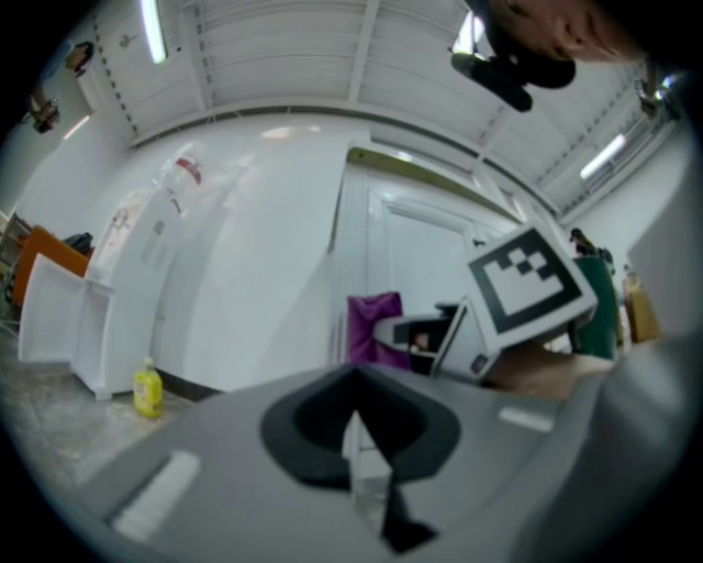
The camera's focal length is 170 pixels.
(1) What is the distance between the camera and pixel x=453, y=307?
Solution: The camera is 98 millimeters from pixel x=453, y=307.
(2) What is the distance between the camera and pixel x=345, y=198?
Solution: The camera is 294 millimeters from pixel x=345, y=198.
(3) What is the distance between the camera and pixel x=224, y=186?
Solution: The camera is 844 millimeters from pixel x=224, y=186.
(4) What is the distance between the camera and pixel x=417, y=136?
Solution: The camera is 1561 millimeters from pixel x=417, y=136.
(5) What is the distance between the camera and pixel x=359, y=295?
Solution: The camera is 234 millimeters from pixel x=359, y=295.
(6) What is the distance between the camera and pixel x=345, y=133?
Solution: The camera is 1307 millimeters from pixel x=345, y=133.
